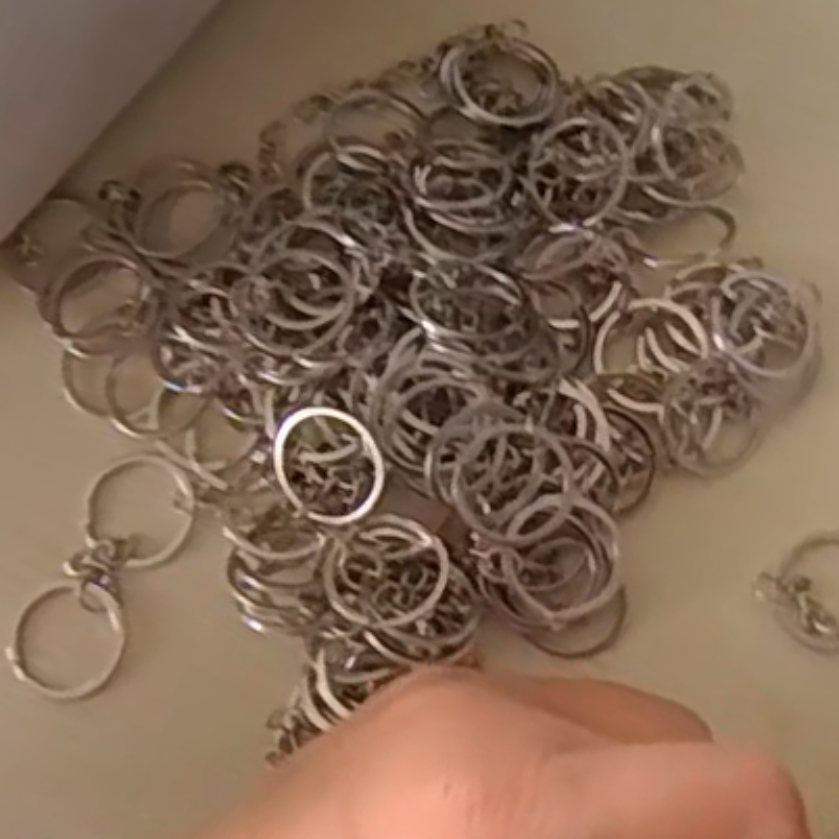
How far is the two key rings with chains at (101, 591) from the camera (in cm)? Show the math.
Edges: (170, 460), (39, 695)
Real size ≈ 5.7 cm
Size in the image = √((170 − 39)² + (695 − 460)²) = 269 px
Focal length ≈ 1250 px
Distance = focal length × real size ÷ size in the image = 1250 × 5.7 ÷ 269 = 26.5 cm
